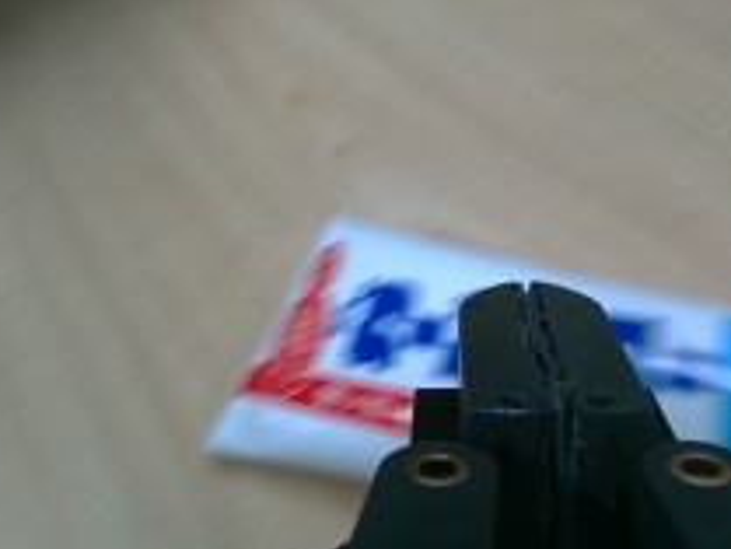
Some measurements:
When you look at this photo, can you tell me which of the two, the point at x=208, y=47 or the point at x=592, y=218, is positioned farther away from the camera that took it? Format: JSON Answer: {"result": "point at x=208, y=47"}
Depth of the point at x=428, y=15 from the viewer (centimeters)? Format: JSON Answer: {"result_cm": 23.2}
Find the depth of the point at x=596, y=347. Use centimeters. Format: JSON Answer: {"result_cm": 8.9}
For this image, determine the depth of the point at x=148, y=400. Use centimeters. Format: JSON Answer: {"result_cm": 17.7}
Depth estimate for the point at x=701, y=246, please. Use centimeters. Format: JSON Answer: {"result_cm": 16.2}
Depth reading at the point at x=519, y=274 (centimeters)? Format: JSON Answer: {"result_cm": 17.0}
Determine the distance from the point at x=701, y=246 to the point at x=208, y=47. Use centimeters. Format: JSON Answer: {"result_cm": 16.6}
